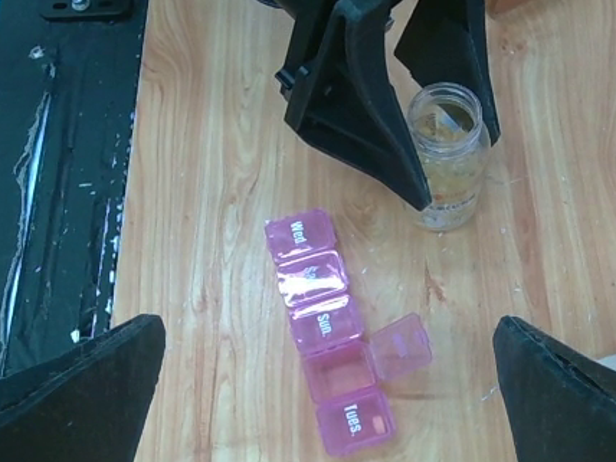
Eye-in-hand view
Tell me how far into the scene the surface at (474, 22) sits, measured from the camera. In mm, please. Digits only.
270
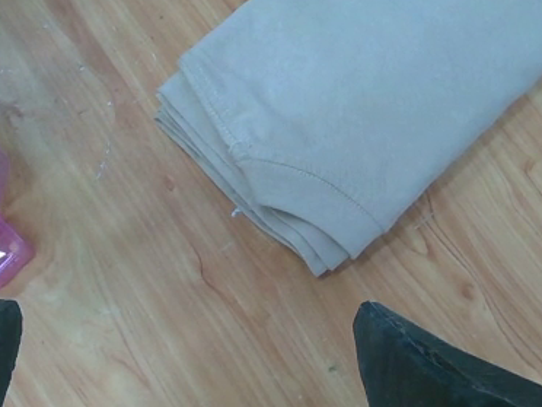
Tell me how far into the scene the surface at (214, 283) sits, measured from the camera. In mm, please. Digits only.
325
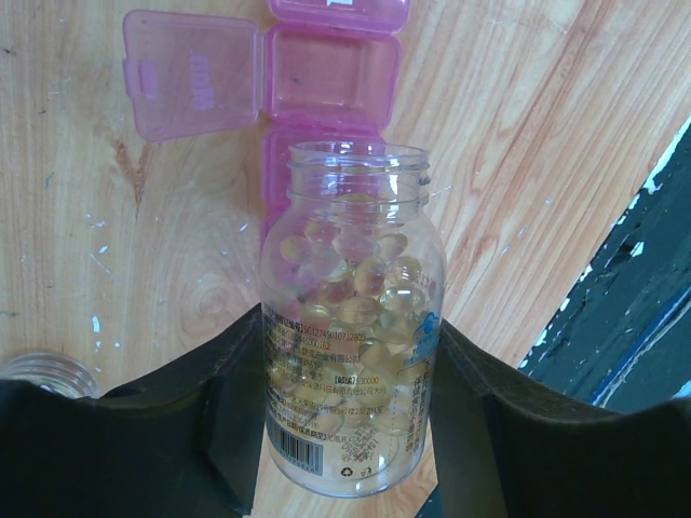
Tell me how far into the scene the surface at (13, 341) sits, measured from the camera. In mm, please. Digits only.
178
